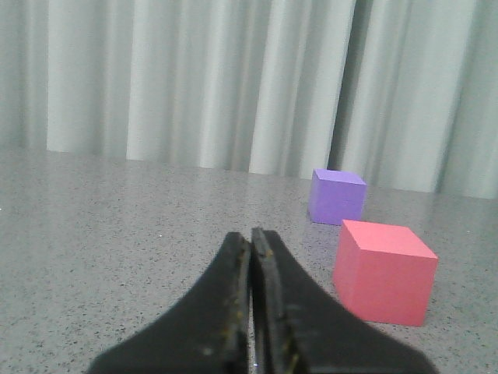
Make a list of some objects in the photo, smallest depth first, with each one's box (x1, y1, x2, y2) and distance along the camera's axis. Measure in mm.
1. red box: [332, 220, 438, 326], 296 mm
2. purple box: [308, 169, 366, 225], 494 mm

